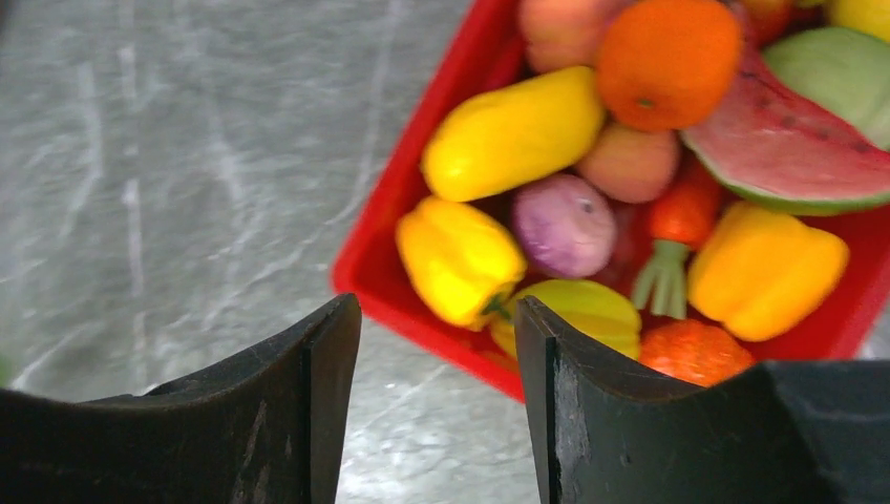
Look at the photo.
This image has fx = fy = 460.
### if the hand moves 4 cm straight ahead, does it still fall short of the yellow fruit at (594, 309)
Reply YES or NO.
YES

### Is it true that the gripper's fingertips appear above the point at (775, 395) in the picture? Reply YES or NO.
YES.

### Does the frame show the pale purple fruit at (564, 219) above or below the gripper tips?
In the frame, the pale purple fruit at (564, 219) is above the gripper tips.

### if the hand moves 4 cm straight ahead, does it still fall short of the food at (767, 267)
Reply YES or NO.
YES

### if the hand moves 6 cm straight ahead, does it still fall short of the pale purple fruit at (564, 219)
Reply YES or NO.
YES

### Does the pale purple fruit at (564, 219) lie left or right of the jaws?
The side of the gripper that the pale purple fruit at (564, 219) is on is the right.

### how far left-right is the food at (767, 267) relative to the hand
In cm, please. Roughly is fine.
Measured left/right from the fingertips, the food at (767, 267) sits 20 cm to the right.

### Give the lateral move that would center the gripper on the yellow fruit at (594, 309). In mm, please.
Taken left-right from the claw, the yellow fruit at (594, 309) is located 98 mm to the right.

